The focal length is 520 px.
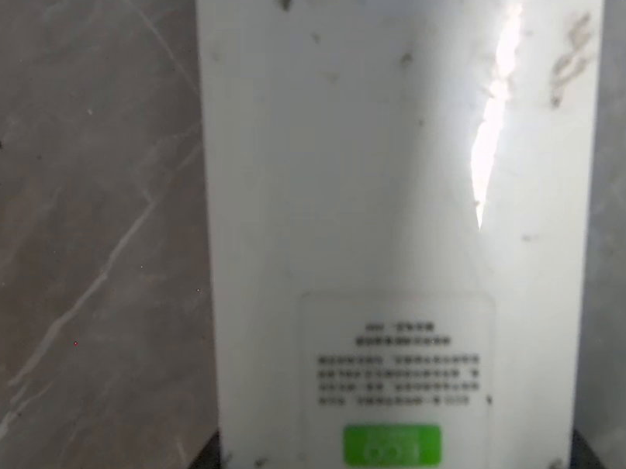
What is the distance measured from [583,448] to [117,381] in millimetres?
117

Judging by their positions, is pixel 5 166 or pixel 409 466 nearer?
pixel 409 466

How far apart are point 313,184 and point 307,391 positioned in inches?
1.17

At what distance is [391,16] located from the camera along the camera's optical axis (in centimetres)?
6.5

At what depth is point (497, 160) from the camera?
0.067 meters

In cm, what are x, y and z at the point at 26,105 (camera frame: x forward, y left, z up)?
(13.9, 6.9, 3.1)

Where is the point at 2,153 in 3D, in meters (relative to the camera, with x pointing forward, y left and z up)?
(0.148, 0.079, 0.021)

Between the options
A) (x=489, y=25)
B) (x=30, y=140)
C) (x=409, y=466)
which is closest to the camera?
(x=489, y=25)

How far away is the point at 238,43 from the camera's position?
0.070 meters

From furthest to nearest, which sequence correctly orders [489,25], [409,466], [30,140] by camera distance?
[30,140] → [409,466] → [489,25]

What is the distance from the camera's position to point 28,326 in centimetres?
16.5

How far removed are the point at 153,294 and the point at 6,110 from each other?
5.8 cm

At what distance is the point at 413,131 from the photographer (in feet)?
0.224

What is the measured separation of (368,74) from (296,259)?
0.027 metres

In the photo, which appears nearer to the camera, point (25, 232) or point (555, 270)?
point (555, 270)

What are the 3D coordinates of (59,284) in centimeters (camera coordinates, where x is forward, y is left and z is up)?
(15.3, 6.5, -1.1)

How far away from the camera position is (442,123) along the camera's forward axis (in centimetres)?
6.7

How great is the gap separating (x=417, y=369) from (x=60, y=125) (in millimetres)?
104

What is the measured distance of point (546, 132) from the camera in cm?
6.5

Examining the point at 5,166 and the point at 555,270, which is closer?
the point at 555,270

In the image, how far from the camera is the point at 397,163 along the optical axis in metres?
0.070

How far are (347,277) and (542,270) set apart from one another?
0.091 ft

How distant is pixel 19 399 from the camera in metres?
0.177
